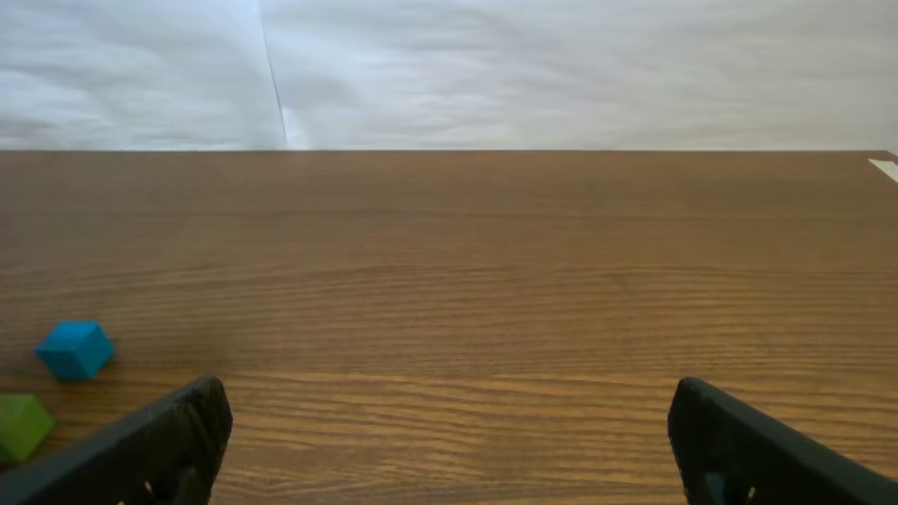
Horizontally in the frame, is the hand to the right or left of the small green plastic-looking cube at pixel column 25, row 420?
right
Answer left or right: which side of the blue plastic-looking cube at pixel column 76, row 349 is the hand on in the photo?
right
